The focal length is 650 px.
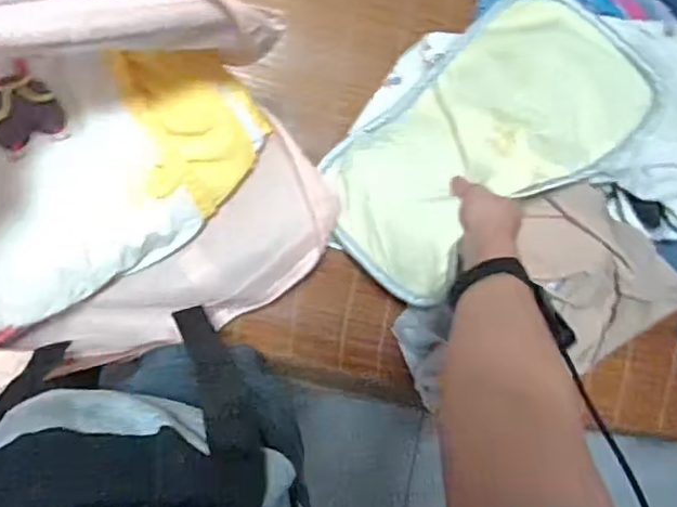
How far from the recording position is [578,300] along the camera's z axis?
0.787 m

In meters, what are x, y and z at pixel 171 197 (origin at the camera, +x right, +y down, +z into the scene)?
(-0.164, -0.055, 0.632)

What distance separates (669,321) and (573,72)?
360mm

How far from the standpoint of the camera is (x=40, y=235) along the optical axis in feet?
1.959

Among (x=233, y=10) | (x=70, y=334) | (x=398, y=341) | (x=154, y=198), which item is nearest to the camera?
(x=233, y=10)

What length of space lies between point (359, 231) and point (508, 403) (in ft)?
1.110

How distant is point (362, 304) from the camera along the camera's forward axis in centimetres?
79.1

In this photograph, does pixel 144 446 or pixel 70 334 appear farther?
pixel 70 334

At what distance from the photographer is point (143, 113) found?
0.585 metres

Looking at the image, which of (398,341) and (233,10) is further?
(398,341)

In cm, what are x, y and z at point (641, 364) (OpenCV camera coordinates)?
(38.8, 14.2, 84.7)

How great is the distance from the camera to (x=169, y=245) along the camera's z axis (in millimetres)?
667

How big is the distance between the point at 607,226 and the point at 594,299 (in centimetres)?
9.0

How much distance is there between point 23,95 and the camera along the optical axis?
0.584 metres

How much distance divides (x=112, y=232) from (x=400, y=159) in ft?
1.020

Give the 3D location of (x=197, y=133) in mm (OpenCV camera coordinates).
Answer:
(-134, -114, 614)

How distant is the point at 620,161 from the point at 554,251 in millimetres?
125

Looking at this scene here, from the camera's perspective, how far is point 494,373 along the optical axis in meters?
0.427

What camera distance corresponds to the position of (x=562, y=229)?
0.757 meters

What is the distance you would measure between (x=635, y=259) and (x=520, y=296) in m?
0.360

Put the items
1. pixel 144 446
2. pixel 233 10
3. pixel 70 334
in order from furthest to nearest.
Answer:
pixel 70 334 → pixel 233 10 → pixel 144 446

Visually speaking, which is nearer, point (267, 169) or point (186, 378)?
point (186, 378)

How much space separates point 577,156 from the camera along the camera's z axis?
2.241ft
